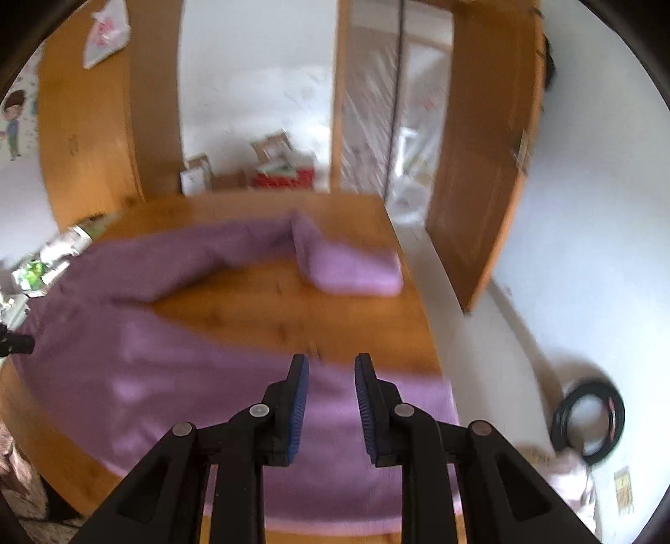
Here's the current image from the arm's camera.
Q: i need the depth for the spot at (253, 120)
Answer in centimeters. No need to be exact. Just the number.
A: 121
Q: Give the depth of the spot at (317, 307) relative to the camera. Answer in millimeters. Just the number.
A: 313
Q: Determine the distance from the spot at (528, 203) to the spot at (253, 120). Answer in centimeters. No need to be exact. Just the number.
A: 161
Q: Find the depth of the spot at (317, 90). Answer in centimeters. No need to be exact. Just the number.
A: 113
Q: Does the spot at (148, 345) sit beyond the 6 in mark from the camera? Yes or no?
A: Yes.
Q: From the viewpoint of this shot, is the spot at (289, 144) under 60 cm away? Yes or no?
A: No.
